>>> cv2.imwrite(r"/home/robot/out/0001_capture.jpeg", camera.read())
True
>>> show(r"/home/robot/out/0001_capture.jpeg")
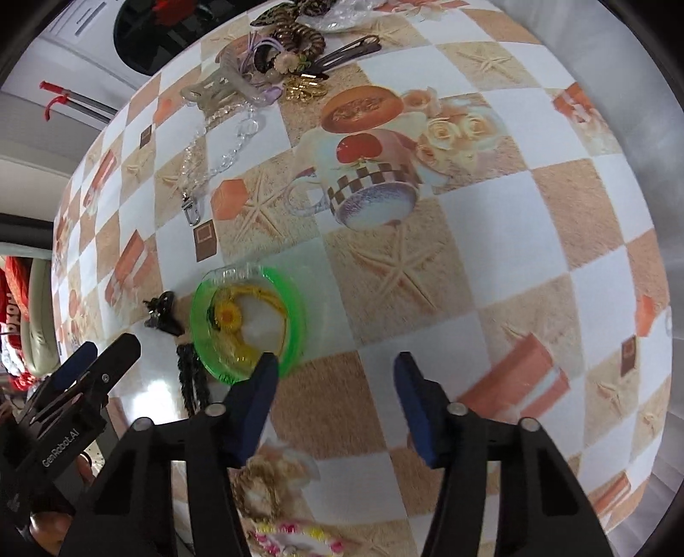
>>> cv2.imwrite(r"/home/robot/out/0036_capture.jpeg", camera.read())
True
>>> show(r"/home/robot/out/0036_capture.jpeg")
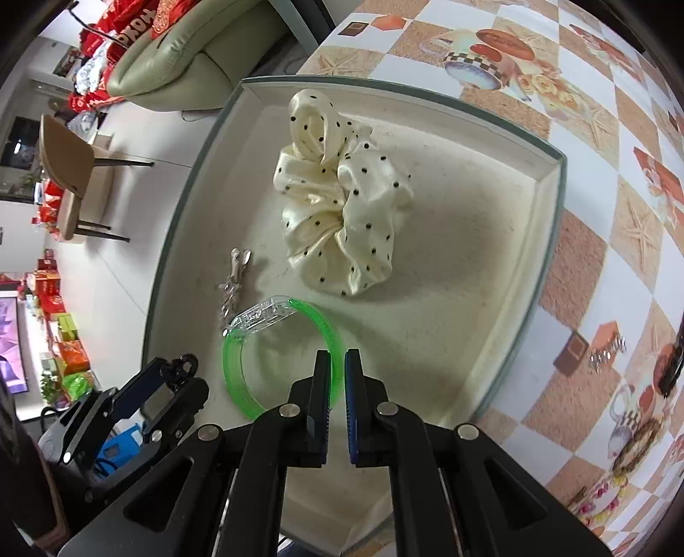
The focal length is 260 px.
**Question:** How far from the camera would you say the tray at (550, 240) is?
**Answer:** Approximately 8.8 centimeters.

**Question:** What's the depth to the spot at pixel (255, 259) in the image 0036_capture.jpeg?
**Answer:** Approximately 16.5 centimeters.

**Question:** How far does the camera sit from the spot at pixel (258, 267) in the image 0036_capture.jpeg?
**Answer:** Approximately 16.4 centimeters.

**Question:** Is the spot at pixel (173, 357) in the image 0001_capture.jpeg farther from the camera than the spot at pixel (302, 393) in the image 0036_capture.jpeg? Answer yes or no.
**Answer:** Yes.

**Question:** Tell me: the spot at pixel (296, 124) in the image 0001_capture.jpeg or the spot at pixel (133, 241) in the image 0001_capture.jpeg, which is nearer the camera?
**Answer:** The spot at pixel (296, 124) in the image 0001_capture.jpeg.

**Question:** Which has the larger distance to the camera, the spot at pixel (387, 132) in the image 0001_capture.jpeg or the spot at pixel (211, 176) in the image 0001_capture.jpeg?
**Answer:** The spot at pixel (211, 176) in the image 0001_capture.jpeg.

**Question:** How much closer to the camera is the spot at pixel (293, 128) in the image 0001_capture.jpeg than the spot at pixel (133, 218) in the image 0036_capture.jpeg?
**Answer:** 96.7 centimeters.

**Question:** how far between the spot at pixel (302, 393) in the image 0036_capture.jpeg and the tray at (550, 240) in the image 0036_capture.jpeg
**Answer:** Approximately 12.3 centimeters.

